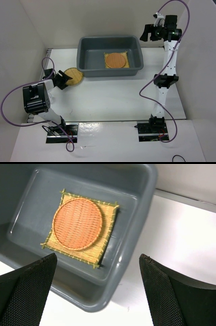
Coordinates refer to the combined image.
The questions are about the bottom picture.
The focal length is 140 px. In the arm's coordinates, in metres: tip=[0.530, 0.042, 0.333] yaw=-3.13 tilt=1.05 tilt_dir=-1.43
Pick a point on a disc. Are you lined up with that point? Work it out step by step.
Disc: at (78, 223)
Where the gripper would land if lowered vertically: (117, 259)
Error right in the picture ≈ -0.144 m
Error up in the picture ≈ 0.119 m
Picture right, in the arm's axes = (cos(yaw), sin(yaw)) = (cos(-3.13), sin(-3.13)) = (-1.000, -0.012)
Picture up, in the arm's axes = (-sin(yaw), cos(yaw)) = (0.012, -1.000)
Move = error right · picture right + error up · picture up = -0.144 · (-1.000, -0.012) + 0.119 · (0.012, -1.000) = (0.145, -0.117) m
Goal = tip + move = (0.530, 0.042) + (0.145, -0.117) = (0.675, -0.075) m
Length of the move = √(0.145² + (-0.117)²) = 0.186 m
Lined up (within 0.02 m)? 0.186 ≥ 0.02, so no
